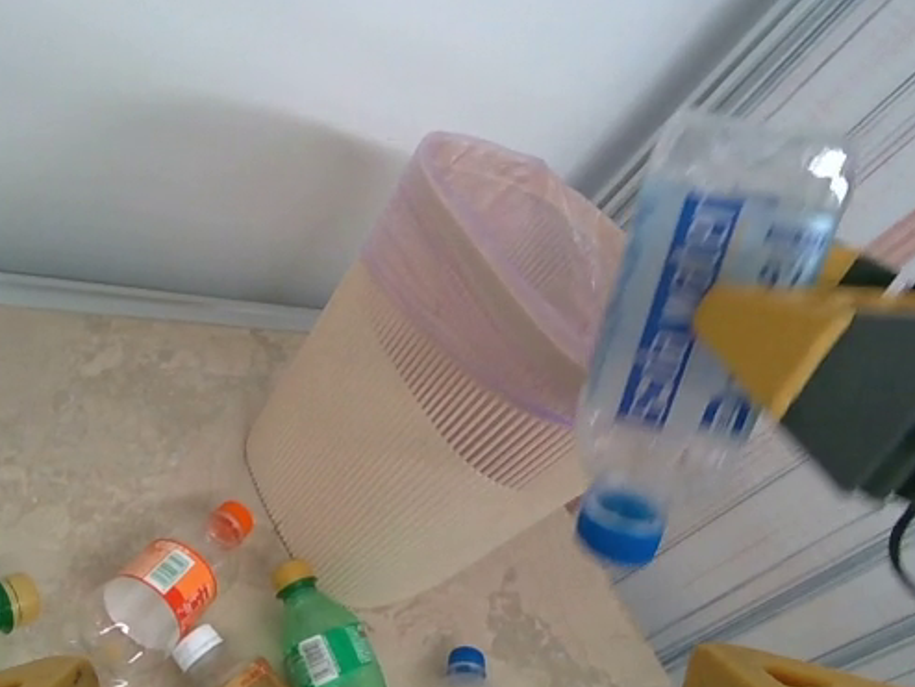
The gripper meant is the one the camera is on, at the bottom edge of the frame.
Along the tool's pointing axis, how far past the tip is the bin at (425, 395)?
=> about 0.35 m
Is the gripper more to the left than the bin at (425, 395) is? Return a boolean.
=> true
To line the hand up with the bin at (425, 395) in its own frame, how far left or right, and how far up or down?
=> 0.03 m right, 0.12 m down
